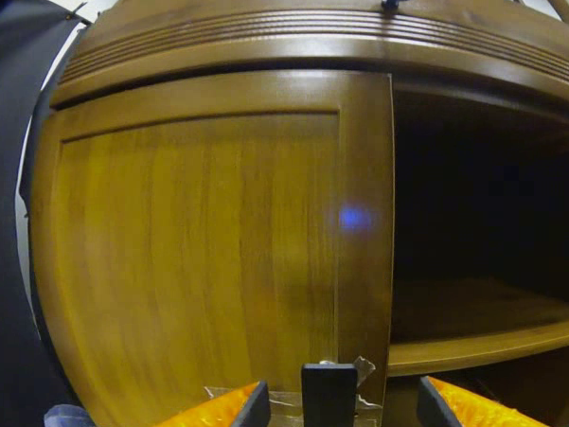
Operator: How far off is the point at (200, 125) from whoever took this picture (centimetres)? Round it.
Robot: Close to 17 centimetres.
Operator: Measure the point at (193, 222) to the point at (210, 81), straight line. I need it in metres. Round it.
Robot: Around 0.10 metres.
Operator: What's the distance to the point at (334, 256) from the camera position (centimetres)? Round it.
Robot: Depth: 17 centimetres.
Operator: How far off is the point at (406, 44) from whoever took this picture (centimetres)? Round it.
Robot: Close to 16 centimetres.
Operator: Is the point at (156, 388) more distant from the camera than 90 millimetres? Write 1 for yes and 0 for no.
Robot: 1
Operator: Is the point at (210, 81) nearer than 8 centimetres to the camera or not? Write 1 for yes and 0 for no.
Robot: 0
